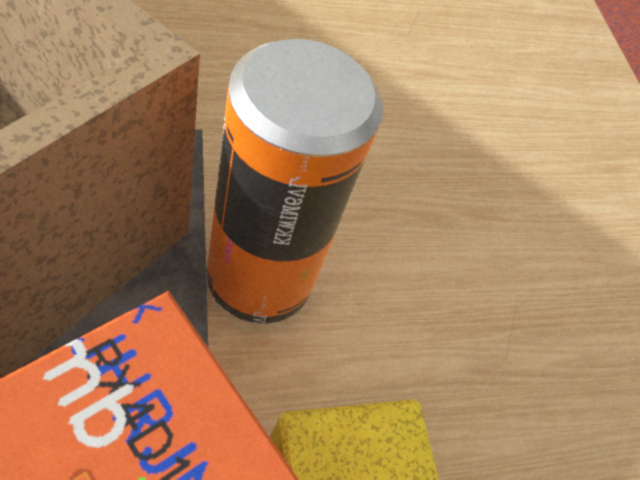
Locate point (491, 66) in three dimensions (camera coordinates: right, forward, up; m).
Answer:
(0.121, 0.457, 0.123)

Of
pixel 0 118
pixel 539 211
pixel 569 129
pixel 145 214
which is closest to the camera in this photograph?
pixel 145 214

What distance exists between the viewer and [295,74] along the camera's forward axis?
0.710 ft

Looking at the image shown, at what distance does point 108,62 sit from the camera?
250 mm

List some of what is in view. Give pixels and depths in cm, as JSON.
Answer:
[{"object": "can", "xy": [286, 173], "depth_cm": 21.3}]

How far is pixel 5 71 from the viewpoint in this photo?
0.319 meters

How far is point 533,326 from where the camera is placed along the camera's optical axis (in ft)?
1.132

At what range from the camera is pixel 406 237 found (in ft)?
1.180

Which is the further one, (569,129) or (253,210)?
(569,129)

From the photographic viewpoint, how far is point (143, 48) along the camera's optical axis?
0.229m

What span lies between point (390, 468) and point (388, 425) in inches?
0.65

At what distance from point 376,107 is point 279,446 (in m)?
0.135

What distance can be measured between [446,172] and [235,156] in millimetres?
201

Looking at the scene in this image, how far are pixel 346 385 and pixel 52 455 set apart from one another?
0.710 ft

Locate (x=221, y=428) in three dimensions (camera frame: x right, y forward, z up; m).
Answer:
(-0.016, 0.106, -0.031)

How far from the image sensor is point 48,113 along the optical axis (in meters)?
0.204

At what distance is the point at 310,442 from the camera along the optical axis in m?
0.246

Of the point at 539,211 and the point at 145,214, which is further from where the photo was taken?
the point at 539,211
